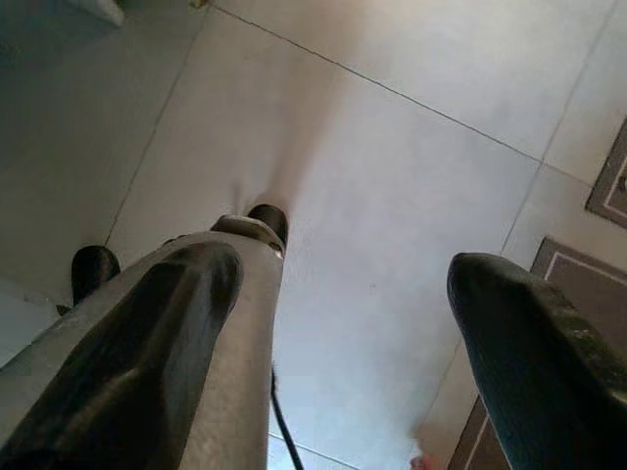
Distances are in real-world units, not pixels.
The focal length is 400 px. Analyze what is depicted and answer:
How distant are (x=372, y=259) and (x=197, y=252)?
22.16 inches

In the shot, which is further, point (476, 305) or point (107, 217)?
point (107, 217)

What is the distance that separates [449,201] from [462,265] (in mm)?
568

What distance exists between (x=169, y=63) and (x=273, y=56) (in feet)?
0.51

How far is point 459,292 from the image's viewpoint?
9.7cm

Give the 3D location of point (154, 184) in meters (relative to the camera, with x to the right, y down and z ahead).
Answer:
(-0.240, -0.069, 0.598)

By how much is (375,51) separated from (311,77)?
109 mm

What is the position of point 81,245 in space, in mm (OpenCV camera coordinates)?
(-353, 23, 603)

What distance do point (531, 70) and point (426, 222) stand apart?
0.971 feet

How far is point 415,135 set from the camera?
0.62m

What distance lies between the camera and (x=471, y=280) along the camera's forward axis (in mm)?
90

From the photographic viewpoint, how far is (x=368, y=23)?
602 millimetres

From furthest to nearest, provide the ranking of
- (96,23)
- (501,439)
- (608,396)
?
(96,23) > (501,439) > (608,396)

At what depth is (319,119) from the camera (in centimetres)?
61.2

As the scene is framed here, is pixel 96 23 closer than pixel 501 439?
No

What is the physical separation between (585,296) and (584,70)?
0.37m

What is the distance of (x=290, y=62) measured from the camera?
0.60 m

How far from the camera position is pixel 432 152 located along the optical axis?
62.2 cm

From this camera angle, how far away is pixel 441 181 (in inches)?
24.71

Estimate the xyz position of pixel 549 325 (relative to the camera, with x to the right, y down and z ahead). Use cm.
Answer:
(3.9, 1.6, 6.5)

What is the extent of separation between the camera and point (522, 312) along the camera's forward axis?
70 millimetres

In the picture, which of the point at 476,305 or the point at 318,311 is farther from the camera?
the point at 318,311

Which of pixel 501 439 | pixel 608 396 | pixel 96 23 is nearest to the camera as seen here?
pixel 608 396
